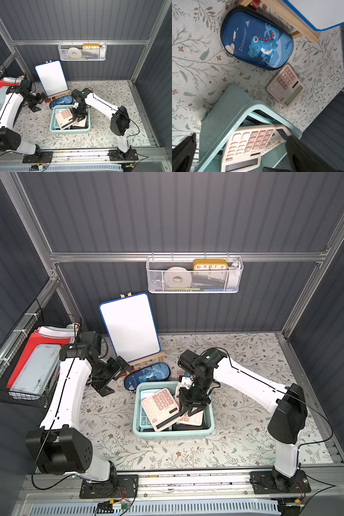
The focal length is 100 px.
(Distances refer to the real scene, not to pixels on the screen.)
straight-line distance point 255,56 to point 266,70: 3.9 inches
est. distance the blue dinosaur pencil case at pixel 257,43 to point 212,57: 4.7 inches
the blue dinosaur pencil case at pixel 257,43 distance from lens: 9.6 inches
